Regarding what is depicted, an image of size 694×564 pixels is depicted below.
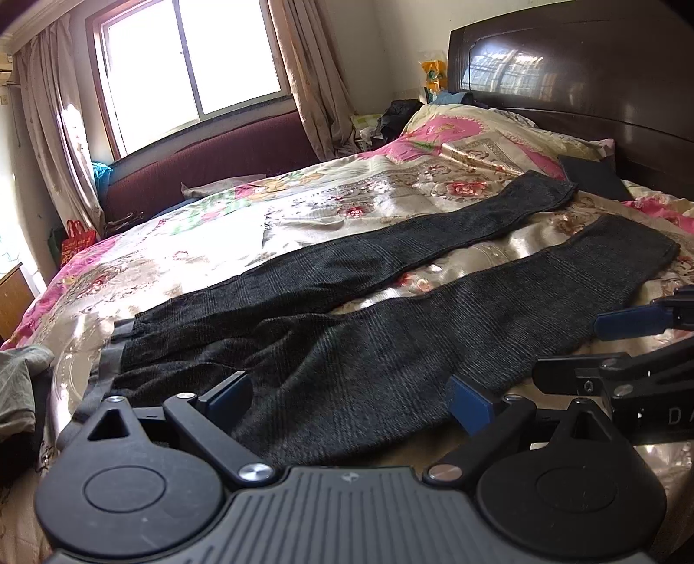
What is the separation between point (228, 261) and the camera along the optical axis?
58.9 centimetres

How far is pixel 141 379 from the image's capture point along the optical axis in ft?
0.982

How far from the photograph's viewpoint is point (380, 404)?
0.250 meters

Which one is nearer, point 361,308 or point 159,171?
point 361,308

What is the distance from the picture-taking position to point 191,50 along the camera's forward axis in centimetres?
171.2

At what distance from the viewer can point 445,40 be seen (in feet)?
4.310

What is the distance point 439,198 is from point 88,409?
75.4 cm

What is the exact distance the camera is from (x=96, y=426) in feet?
0.213

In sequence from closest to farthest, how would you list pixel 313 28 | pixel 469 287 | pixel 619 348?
pixel 619 348
pixel 469 287
pixel 313 28

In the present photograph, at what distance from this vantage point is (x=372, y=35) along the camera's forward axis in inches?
72.70

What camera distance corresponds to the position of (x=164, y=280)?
0.589m

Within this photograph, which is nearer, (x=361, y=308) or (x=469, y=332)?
(x=469, y=332)

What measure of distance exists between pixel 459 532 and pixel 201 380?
0.300 metres

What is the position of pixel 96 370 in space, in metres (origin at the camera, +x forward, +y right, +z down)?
(0.323, -0.336, 0.093)

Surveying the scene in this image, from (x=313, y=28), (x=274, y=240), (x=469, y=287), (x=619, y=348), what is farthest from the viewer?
(x=313, y=28)

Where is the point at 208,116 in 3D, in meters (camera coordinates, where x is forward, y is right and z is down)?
(2.008, -1.080, -1.403)

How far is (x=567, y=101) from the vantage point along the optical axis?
0.726 meters

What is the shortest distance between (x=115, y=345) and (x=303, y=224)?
0.448 metres

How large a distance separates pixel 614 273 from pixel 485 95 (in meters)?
1.190

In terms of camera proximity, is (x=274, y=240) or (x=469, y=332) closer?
(x=469, y=332)

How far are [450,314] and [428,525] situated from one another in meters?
0.310

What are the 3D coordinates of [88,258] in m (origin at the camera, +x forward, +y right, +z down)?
(0.969, -1.040, -0.166)

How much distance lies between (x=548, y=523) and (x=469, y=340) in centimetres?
27.0
